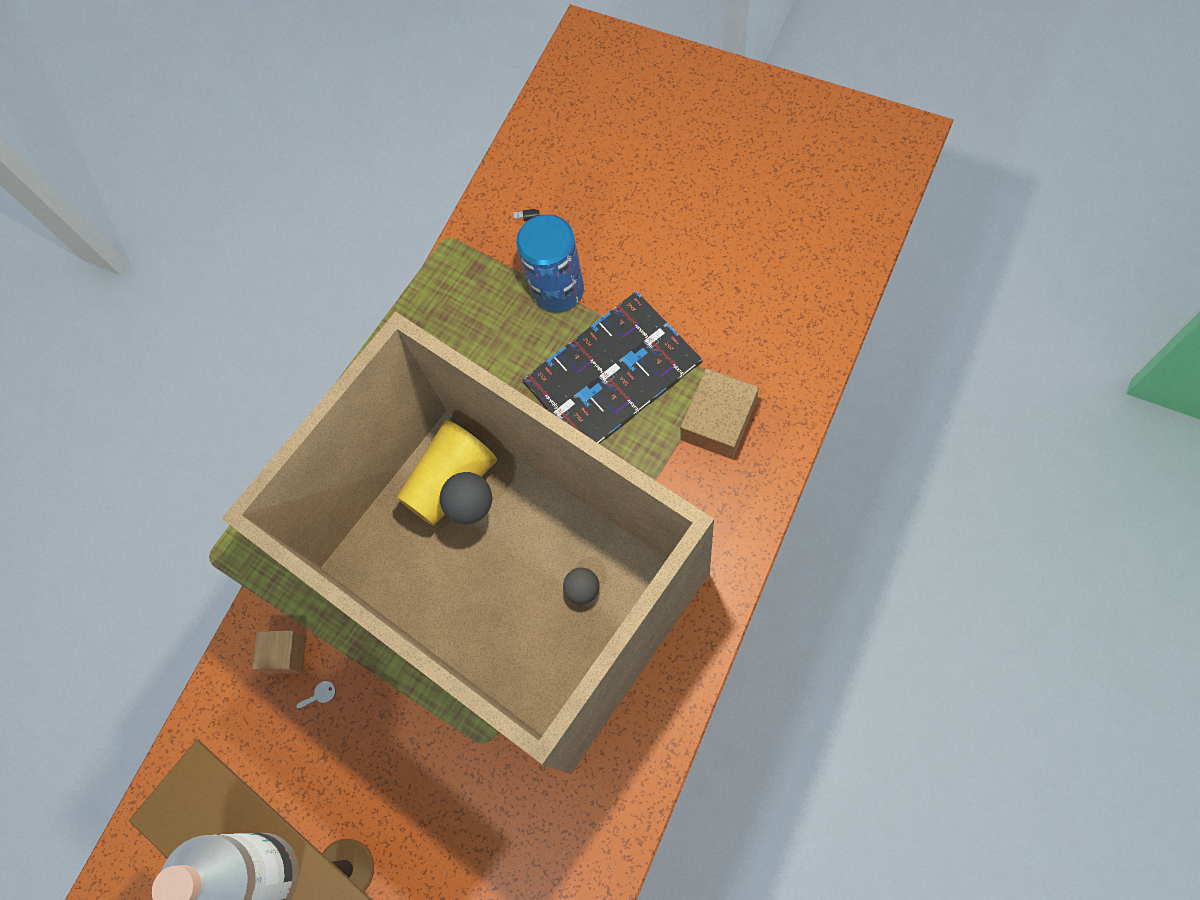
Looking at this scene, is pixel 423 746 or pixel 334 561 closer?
pixel 423 746

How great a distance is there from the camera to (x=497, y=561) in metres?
1.141

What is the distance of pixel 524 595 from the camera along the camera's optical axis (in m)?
1.125

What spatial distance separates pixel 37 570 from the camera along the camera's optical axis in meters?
2.139

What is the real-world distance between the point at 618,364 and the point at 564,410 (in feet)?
0.280

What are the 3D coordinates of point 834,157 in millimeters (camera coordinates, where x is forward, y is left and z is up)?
(1287, -298, 371)

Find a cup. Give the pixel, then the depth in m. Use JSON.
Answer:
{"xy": [441, 466], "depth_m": 1.111}

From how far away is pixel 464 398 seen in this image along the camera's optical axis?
1.084 m

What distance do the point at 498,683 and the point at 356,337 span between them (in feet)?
4.411

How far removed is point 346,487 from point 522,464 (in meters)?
0.202

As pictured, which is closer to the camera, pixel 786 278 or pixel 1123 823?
pixel 786 278

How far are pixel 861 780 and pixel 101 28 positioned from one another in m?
2.579

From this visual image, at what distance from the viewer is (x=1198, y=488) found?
1991mm

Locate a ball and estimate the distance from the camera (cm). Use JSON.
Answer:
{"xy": [465, 498], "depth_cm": 106.8}

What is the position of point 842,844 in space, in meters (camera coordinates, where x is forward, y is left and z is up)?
(1.829, -0.438, -0.712)

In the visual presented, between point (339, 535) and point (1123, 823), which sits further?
point (1123, 823)

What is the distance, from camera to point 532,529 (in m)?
1.150

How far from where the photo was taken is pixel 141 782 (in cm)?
109.5

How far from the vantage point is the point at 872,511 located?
203.1 centimetres
